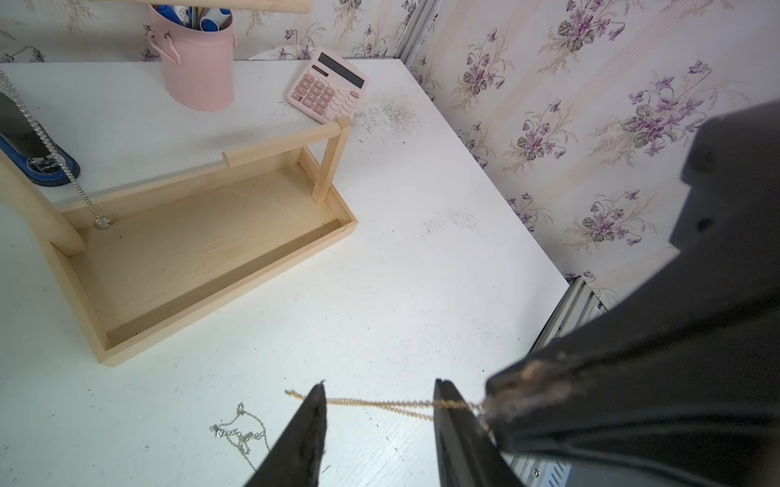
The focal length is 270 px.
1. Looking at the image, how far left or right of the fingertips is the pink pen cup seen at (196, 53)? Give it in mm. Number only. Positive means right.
-242
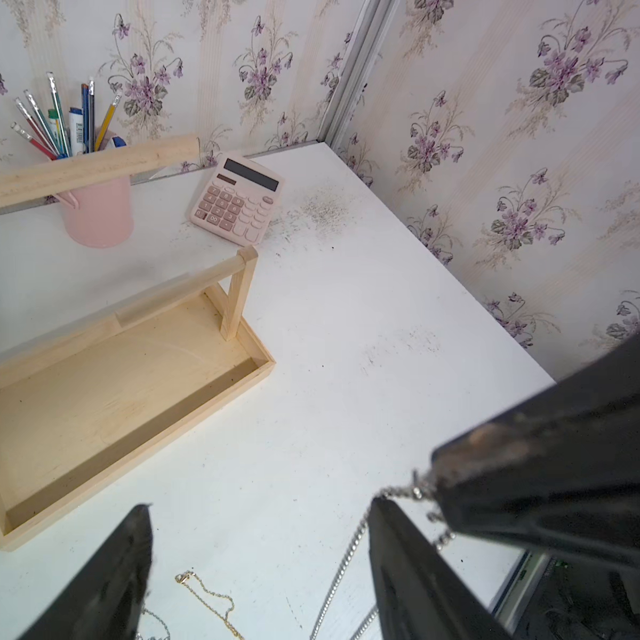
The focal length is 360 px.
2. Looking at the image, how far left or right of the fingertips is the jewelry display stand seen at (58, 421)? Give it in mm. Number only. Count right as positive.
-218
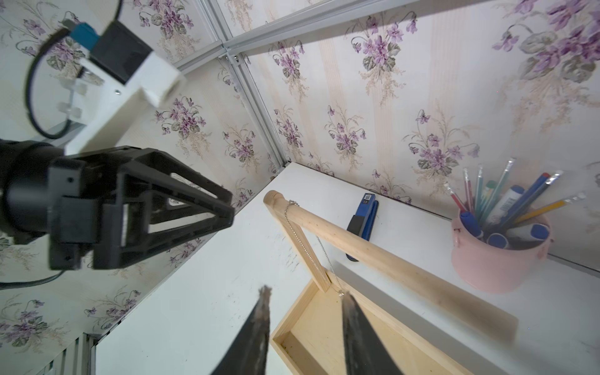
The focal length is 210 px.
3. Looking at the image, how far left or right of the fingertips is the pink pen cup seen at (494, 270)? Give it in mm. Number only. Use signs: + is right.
266
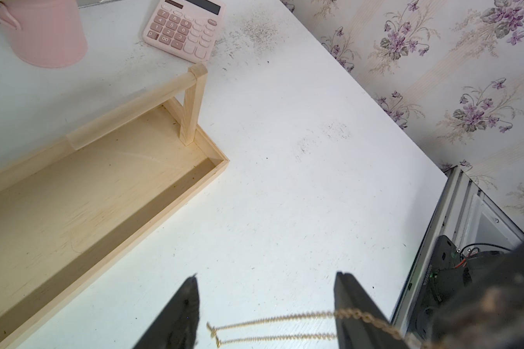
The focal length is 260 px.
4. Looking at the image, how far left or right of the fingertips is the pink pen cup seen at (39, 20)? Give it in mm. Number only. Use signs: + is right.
-288
